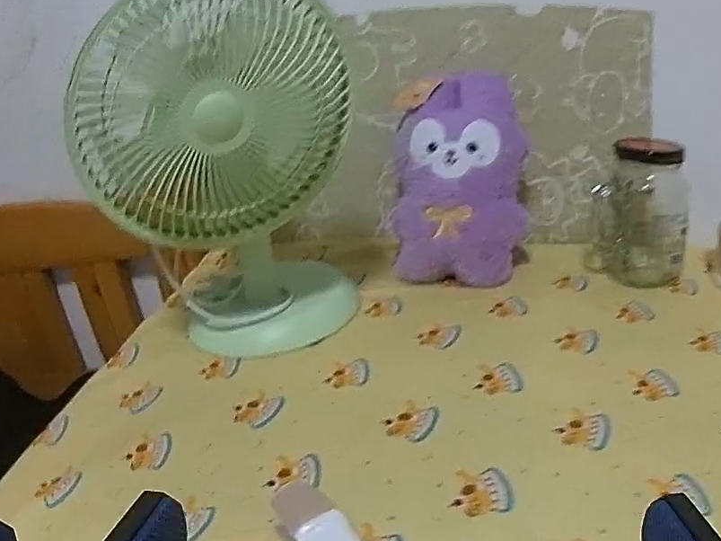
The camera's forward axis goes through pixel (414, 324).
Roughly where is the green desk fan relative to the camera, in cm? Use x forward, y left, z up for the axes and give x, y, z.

33.9, 13.3, 13.3

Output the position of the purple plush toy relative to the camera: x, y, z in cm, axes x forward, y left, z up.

51.4, -4.4, 14.9

